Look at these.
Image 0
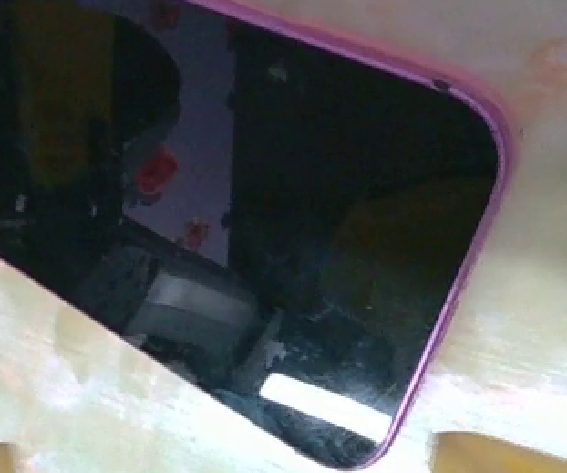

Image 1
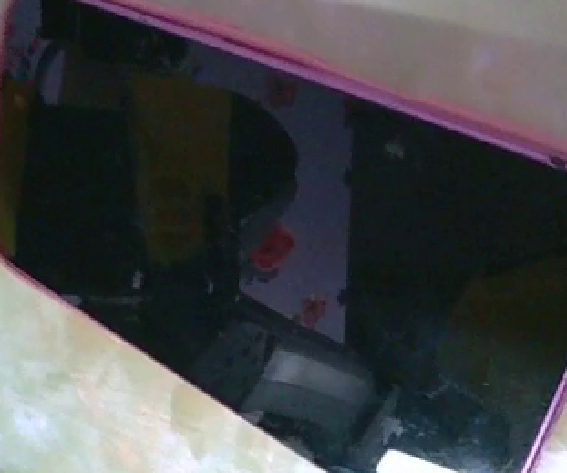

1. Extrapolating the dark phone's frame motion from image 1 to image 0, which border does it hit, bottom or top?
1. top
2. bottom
1
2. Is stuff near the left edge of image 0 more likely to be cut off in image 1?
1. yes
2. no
2
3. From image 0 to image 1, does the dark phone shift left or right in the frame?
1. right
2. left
1
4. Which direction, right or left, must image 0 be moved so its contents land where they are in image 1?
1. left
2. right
2
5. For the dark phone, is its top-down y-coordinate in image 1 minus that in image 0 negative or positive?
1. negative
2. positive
2
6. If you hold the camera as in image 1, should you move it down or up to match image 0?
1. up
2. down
2
